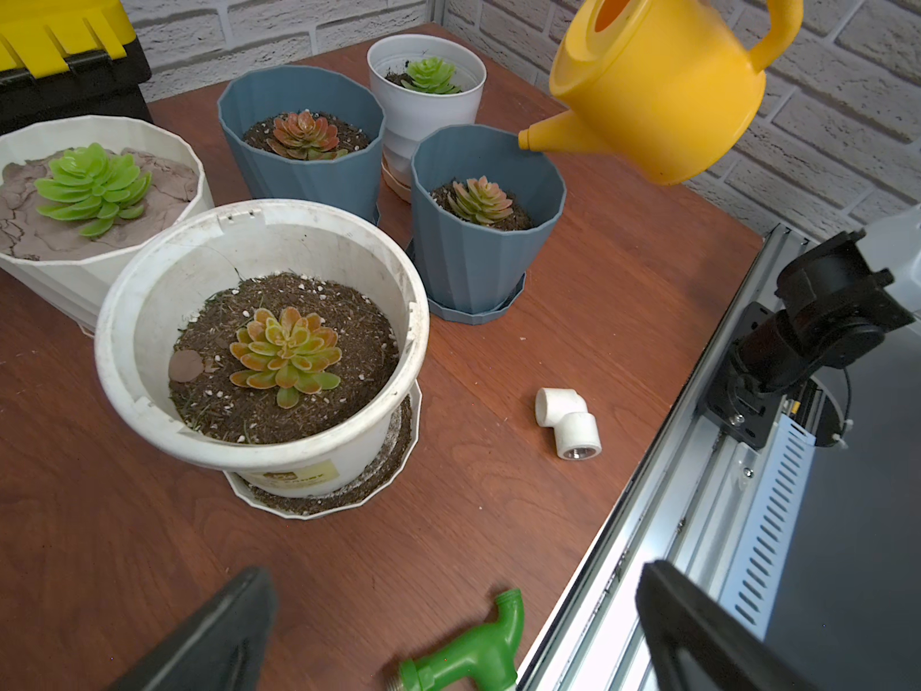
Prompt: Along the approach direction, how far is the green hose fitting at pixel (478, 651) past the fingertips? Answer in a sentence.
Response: Projected onto the approach axis, the distance from the fingertips to the green hose fitting at pixel (478, 651) comes to 3.2 in.

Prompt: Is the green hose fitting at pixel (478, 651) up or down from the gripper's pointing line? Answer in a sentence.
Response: To aim directly at the green hose fitting at pixel (478, 651), the end effector must shift, in its own frame, down.

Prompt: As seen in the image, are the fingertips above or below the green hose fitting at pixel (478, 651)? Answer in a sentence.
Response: In the image, the fingertips are above the green hose fitting at pixel (478, 651).

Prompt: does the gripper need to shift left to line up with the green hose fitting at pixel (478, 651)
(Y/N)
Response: N.

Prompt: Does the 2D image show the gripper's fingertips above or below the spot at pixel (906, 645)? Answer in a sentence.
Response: The gripper's fingertips appear above the spot at pixel (906, 645) in the 2D image.

